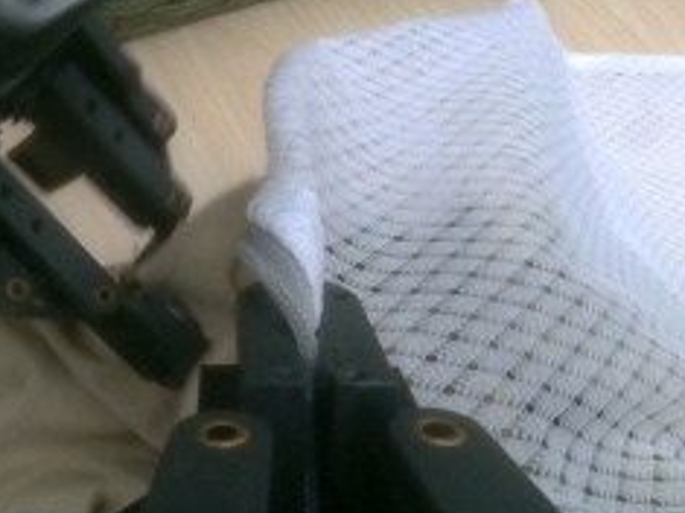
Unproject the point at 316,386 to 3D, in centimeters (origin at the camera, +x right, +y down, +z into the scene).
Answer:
(-0.4, 1.7, 8.3)

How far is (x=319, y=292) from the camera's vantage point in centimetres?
9.5

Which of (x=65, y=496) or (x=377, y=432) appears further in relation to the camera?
(x=65, y=496)

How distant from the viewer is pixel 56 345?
0.20m

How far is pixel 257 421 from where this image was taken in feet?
0.23

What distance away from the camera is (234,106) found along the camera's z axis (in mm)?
296

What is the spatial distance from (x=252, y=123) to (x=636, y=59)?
21.0 centimetres

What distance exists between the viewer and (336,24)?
1.111ft

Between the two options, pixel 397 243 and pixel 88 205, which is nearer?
pixel 397 243

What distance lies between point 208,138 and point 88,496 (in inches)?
6.40

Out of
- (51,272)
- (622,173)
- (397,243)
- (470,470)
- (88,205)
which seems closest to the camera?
(470,470)

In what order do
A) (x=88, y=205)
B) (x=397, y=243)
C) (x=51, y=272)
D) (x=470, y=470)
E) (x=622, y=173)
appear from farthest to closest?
(x=622, y=173) → (x=88, y=205) → (x=397, y=243) → (x=51, y=272) → (x=470, y=470)

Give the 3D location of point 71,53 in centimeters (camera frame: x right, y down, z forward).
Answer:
(-6.7, -5.0, 14.9)

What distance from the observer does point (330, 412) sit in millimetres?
78

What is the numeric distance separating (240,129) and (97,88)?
5.40 inches

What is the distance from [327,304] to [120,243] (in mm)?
169

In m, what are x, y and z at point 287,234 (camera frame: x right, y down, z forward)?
(-0.008, -0.003, 0.094)

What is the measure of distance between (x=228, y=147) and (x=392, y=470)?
235 mm

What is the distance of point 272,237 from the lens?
94 mm

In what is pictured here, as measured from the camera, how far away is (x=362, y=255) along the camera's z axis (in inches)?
6.64

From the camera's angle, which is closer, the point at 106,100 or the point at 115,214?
the point at 106,100

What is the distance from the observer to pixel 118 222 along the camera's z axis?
0.25 meters
